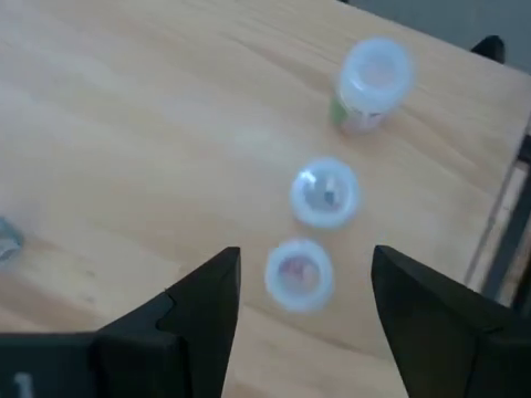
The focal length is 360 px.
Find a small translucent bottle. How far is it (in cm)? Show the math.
Position in the image: (374, 83)
Endpoints: (341, 71), (399, 104)
Size in the image = sqrt((399 - 341)^2 + (104 - 71)^2) = 67 px
Real size: about 3.2 cm
Depth = focal length * real size / size in the image = 360 * 3.2 / 67 = 17.2 cm
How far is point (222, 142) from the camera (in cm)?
23.0
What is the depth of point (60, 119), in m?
0.237
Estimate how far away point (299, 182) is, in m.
0.216
